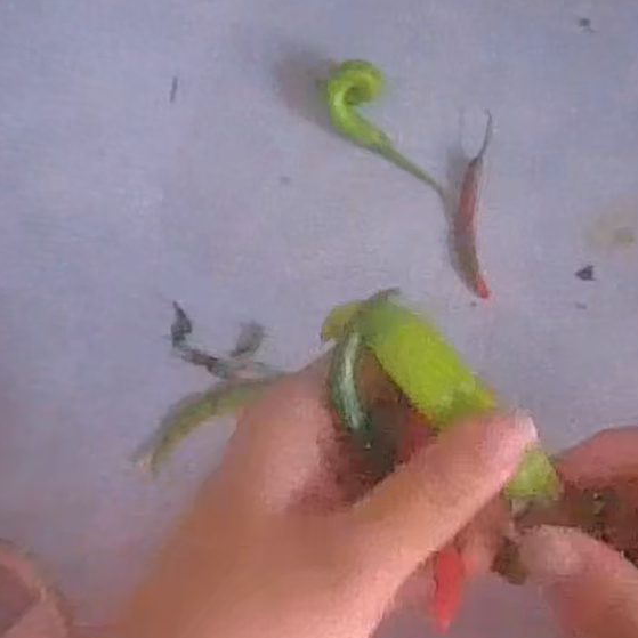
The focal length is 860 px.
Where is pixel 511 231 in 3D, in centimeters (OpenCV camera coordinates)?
(10.9, -5.0, 48.1)

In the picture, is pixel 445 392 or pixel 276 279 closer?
pixel 445 392

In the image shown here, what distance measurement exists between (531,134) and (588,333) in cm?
11.8

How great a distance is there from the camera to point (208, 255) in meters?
0.505

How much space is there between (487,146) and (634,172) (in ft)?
0.277

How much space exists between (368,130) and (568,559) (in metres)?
0.327

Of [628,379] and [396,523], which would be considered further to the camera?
[628,379]

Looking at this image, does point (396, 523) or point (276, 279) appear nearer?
point (396, 523)

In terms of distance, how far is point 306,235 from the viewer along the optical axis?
0.494 m

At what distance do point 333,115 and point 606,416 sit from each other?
22.9 cm

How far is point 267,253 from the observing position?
0.497 m

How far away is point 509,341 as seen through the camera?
0.484 meters

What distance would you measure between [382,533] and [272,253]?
0.312 meters

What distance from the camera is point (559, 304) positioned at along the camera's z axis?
481mm

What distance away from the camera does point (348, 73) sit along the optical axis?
1.531 feet

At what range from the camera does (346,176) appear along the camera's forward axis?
0.492m

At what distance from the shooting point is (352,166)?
0.492 m

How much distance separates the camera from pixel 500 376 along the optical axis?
485 millimetres

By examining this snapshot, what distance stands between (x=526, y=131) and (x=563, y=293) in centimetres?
9.4

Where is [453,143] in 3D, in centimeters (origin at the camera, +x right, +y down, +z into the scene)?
(7.7, -10.0, 48.2)

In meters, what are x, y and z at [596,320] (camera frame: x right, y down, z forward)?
(0.158, 0.001, 0.481)
